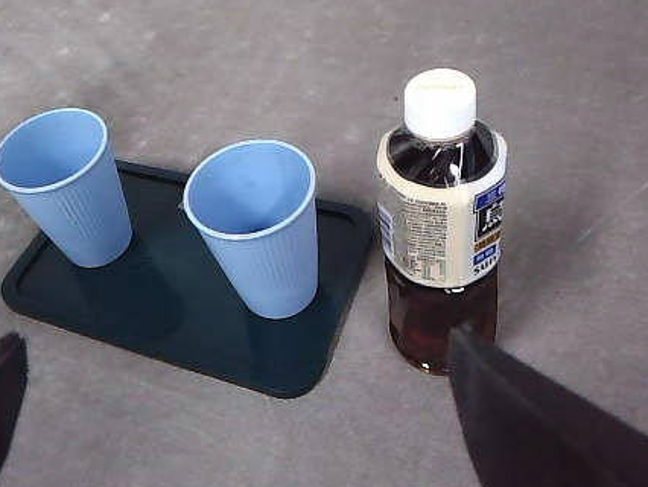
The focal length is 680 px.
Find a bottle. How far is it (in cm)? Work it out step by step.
Location: (443, 160)
Edges: (381, 221), (501, 221)
Size in pixels = 501 - 381 = 120 px
Real size ~ 5.7 cm
Distance = focal length * real size / size in pixels = 680 * 5.7 / 120 = 32.3 cm
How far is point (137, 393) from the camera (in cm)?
45.9
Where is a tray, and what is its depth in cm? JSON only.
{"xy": [162, 303], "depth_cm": 49.8}
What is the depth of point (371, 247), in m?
0.500
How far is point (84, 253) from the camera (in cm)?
51.7
